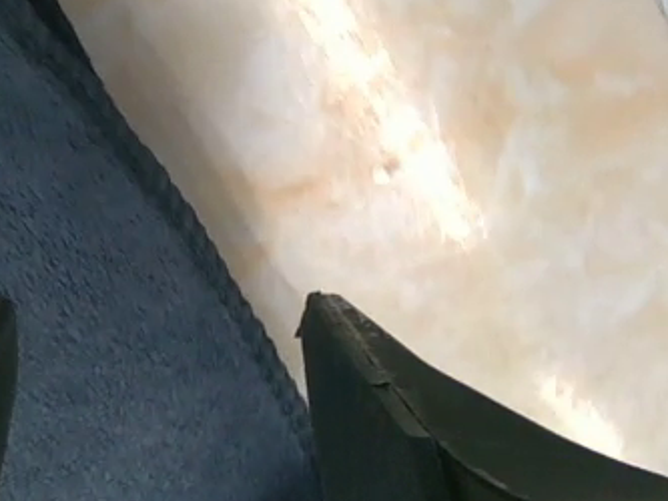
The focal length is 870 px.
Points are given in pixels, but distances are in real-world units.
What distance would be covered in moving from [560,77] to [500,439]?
0.353ft

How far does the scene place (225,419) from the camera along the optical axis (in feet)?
0.602

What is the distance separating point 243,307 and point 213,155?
0.032 metres

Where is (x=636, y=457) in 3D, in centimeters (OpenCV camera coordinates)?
(6.8, 4.7, 21.8)

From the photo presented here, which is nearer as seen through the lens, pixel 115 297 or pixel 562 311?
pixel 115 297

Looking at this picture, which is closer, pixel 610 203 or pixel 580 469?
pixel 580 469

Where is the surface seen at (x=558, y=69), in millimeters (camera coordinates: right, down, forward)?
(43, -36, 178)

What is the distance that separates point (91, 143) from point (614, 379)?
5.03 inches

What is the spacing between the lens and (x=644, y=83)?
0.182m

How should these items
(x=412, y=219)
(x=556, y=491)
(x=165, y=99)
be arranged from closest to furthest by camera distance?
1. (x=556, y=491)
2. (x=165, y=99)
3. (x=412, y=219)

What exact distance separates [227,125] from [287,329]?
0.153 feet

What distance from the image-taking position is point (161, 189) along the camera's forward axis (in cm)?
16.4

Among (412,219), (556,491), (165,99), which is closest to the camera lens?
(556,491)

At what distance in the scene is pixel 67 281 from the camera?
0.167 metres

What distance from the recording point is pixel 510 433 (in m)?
0.091

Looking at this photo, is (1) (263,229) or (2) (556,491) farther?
(1) (263,229)

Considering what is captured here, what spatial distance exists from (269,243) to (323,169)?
19 mm

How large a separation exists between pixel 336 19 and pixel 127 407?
8.9cm

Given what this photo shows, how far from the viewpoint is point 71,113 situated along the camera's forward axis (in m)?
0.152

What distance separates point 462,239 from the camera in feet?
0.614

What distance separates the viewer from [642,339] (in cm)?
20.6

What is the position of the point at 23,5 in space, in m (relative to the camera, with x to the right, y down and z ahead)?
(-0.054, -0.043, 0.143)

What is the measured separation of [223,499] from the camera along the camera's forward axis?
190 millimetres
